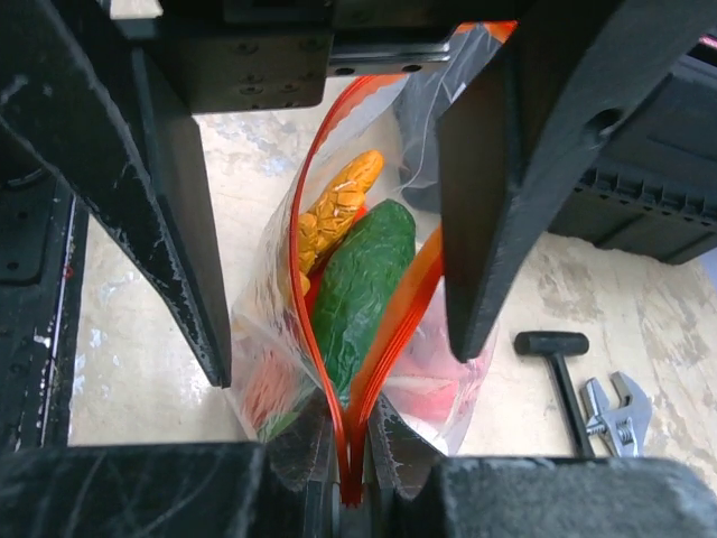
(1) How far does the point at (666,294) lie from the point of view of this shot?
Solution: About 56.6 centimeters from the camera.
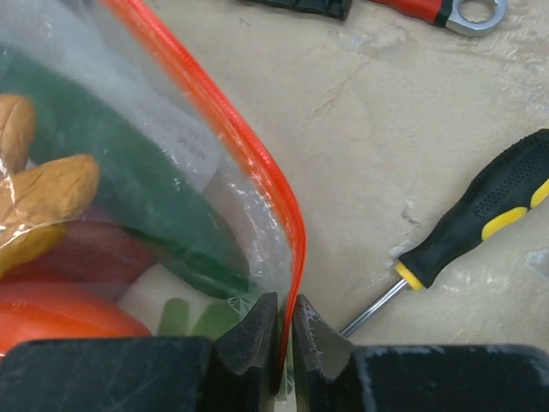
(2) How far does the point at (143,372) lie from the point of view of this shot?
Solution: About 3.2 centimeters from the camera.
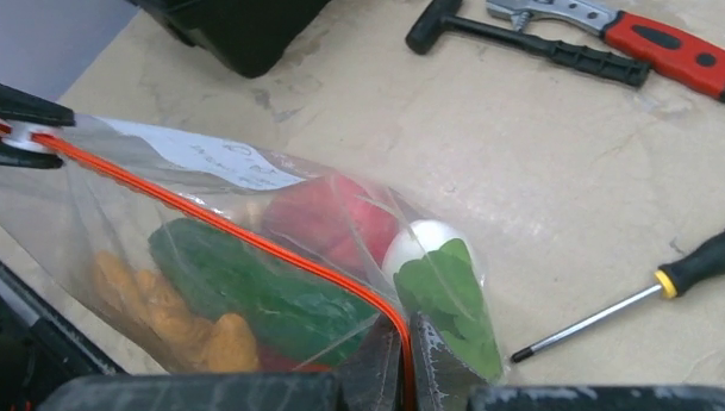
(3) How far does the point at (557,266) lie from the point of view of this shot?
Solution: About 32.7 centimeters from the camera.
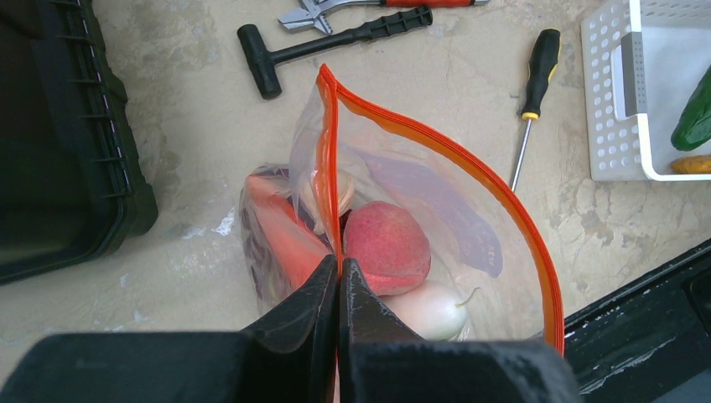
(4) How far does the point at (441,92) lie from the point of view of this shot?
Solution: About 40.2 centimeters from the camera.
